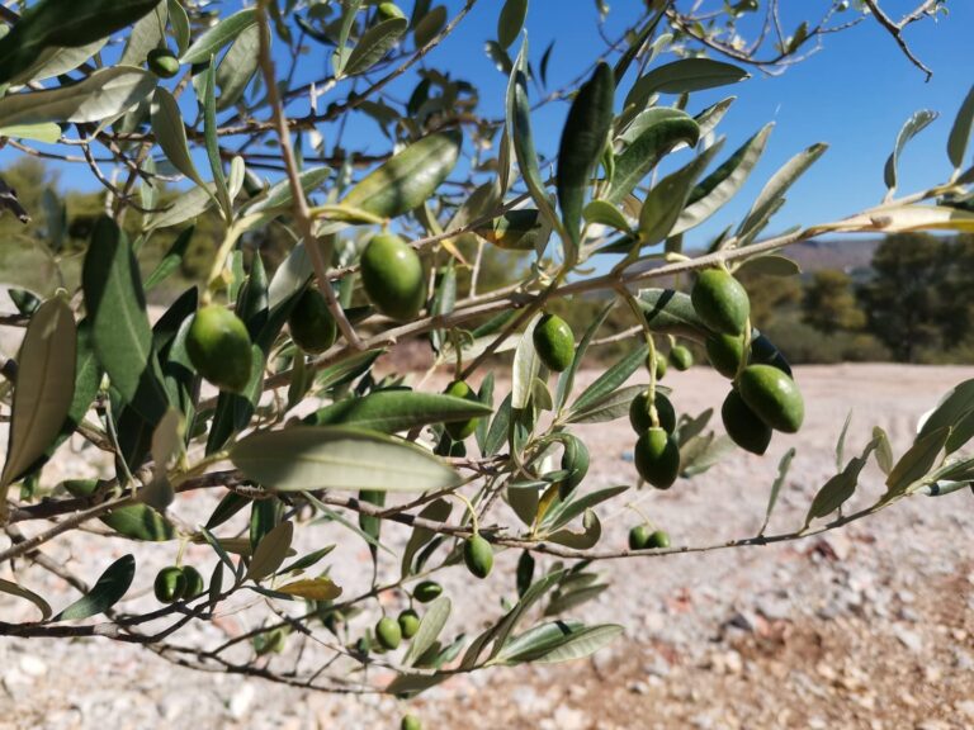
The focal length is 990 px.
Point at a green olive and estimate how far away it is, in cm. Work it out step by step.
Location: (221, 347)
Endpoints: (204, 307), (237, 392)
Span in the image = √((237 − 204)² + (392 − 307)²) = 91 px
Real span ≈ 2.2 cm
Distance = focal length × real span / span in the image = 990 × 2.2 / 91 = 23.9 cm
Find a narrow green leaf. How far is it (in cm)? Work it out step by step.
Location: (339, 461)
Endpoints: (230, 451), (458, 477)
Span in the image = √((458 − 230)² + (477 − 451)²) = 229 px
Real span ≈ 5.3 cm
Distance = focal length × real span / span in the image = 990 × 5.3 / 229 = 22.9 cm
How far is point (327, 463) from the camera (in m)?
0.23
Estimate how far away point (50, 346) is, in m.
0.26
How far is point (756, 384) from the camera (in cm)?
28.1
